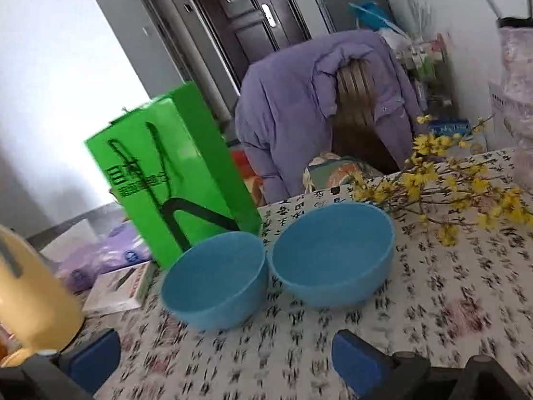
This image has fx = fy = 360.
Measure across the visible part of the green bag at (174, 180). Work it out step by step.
Real span ≈ 18.6 cm
Edge pixels: (122, 206), (229, 154)
Span in the image = sqrt((229 - 122)^2 + (206 - 154)^2) = 119 px
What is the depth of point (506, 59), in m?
0.30
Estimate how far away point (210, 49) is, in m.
4.04
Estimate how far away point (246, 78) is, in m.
1.05
